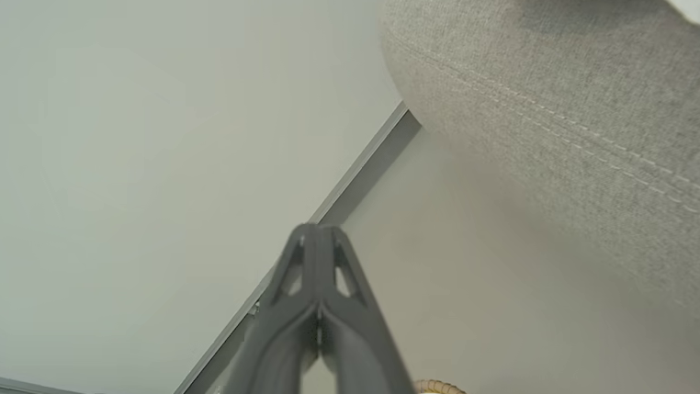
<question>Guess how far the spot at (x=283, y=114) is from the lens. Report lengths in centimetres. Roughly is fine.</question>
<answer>Close to 69 cm.</answer>
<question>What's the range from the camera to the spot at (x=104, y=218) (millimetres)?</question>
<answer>I'd estimate 673 mm.</answer>
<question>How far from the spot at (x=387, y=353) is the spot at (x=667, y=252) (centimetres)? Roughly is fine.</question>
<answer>16 cm</answer>
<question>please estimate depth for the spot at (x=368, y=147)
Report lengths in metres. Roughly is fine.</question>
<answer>It's about 0.77 m away.</answer>
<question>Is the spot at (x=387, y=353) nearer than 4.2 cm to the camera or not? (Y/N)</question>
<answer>N</answer>
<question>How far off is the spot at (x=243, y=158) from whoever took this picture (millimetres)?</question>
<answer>Maybe 702 mm.</answer>
